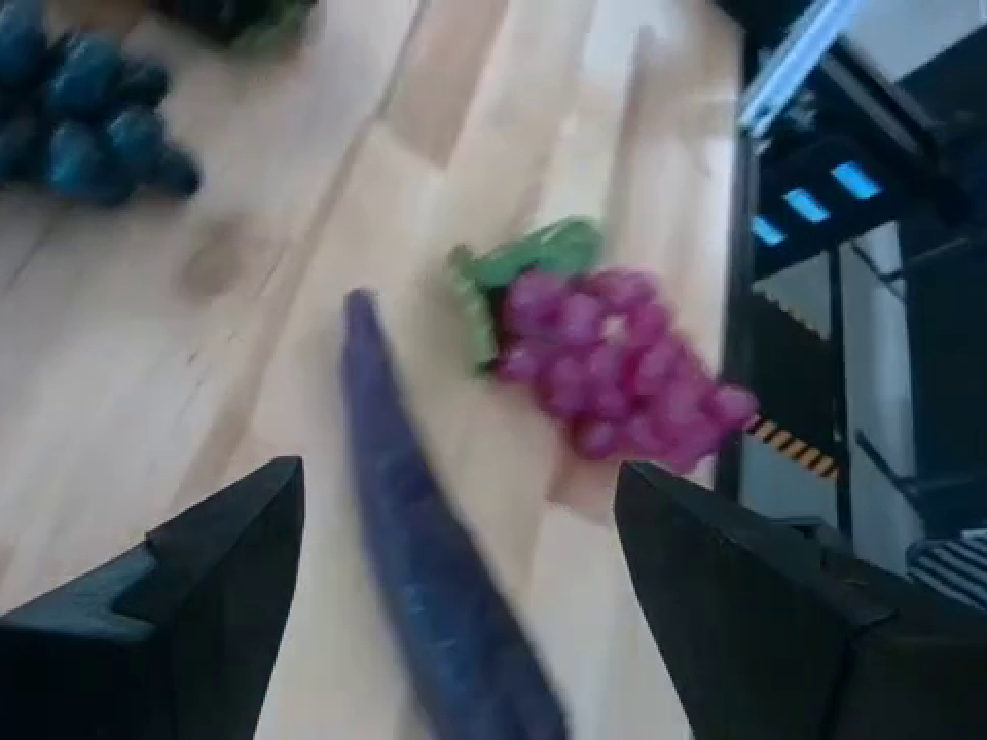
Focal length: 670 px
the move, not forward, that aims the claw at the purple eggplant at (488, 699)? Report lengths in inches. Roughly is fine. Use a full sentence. To center the purple eggplant at (488, 699) on the tool axis, the gripper moves 0 in right and 4 in down.
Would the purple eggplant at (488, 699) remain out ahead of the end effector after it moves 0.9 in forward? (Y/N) Y
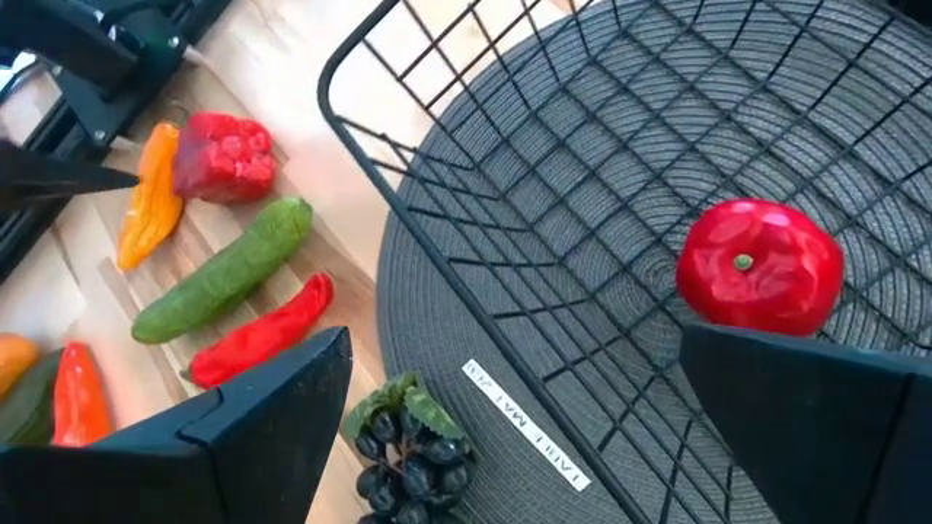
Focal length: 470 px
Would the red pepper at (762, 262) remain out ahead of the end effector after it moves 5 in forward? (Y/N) N
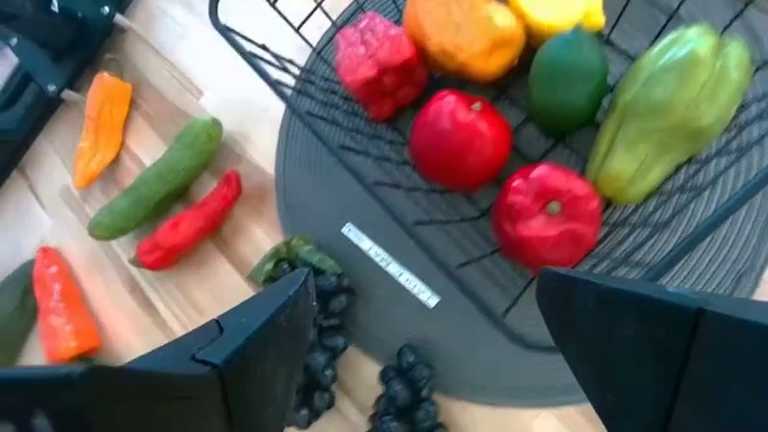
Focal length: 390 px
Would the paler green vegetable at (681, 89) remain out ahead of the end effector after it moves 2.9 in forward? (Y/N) Y
